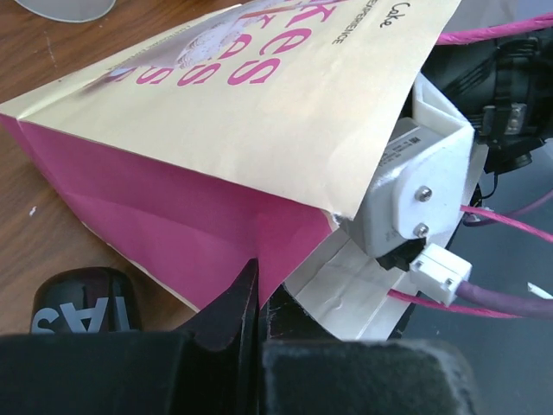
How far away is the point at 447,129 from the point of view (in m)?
0.116

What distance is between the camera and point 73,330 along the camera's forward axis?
0.713ft

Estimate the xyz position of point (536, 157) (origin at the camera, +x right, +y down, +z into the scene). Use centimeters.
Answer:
(48.7, -10.1, 63.8)

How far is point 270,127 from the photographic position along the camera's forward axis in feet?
0.343

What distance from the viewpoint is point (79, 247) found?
29.2 centimetres

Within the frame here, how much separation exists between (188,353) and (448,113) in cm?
11.9

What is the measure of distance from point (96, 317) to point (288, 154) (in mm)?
202

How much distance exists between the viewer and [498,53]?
0.155 metres

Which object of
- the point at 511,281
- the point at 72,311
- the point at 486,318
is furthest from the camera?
the point at 511,281

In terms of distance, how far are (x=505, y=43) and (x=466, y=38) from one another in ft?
0.058

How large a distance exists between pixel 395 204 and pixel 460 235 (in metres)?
0.445

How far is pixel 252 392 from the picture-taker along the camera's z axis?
68 mm

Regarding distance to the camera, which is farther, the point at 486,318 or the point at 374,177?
the point at 486,318

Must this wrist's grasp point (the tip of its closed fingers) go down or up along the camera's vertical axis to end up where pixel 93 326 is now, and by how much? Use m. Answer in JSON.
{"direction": "down", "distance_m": 0.053}

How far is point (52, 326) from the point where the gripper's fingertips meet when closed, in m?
0.166

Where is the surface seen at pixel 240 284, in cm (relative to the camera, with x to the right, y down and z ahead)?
(-1.4, 2.4, 11.0)

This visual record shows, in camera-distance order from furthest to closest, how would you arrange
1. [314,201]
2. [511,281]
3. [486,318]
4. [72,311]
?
1. [511,281]
2. [486,318]
3. [72,311]
4. [314,201]

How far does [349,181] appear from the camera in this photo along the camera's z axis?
85 mm

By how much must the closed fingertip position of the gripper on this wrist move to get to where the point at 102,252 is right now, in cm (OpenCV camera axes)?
(-15.3, 1.3, 15.1)

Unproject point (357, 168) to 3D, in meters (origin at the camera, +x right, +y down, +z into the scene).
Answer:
(0.019, -0.011, 0.086)

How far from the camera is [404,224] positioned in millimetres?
119

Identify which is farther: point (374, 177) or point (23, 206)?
point (23, 206)

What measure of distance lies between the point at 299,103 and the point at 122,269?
0.262m

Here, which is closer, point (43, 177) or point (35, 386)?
point (35, 386)

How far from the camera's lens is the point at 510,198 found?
0.574 metres

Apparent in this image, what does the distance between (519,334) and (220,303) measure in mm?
559

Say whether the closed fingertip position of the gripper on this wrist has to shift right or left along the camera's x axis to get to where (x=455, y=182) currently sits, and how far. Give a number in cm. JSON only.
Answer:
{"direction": "right", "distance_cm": 7.1}
